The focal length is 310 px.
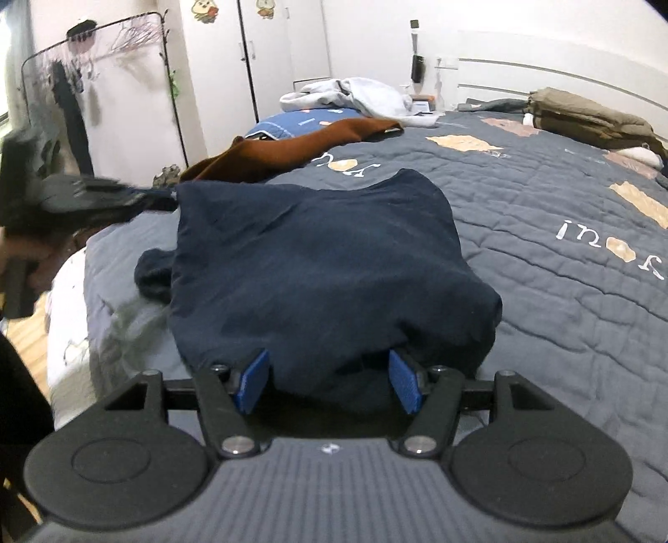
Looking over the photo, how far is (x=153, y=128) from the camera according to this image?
1741mm

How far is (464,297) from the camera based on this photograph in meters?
0.154

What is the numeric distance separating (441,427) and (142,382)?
0.082 metres

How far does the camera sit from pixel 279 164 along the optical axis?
604mm

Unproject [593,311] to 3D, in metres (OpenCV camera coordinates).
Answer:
(0.265, 0.032, 0.227)

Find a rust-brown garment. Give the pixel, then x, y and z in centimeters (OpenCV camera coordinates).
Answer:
(292,146), at (-8.1, -29.1, 63.4)

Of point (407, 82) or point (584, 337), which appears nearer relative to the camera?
point (584, 337)

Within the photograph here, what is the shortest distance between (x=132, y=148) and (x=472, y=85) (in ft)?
7.233

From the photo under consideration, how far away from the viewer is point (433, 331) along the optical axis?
15.0 cm

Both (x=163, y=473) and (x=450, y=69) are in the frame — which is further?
(x=450, y=69)

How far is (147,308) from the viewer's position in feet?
1.039

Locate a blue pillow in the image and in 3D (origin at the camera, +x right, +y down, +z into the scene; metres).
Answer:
(305, 119), at (-0.081, -0.533, 0.935)

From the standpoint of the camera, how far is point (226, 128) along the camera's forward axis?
1.727 meters

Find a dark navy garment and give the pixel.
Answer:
(317, 267)

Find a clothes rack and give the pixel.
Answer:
[92, 84]

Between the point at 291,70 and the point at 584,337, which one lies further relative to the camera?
the point at 291,70

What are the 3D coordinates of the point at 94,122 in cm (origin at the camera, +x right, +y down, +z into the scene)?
(-158.0, -105.7, 143.1)

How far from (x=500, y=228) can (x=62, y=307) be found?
2.240 feet

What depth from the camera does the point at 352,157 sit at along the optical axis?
25.48 inches

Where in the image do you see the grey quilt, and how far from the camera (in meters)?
(564,293), 0.254 meters

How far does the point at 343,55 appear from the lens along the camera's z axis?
6.250ft

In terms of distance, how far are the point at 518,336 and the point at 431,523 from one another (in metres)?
0.237
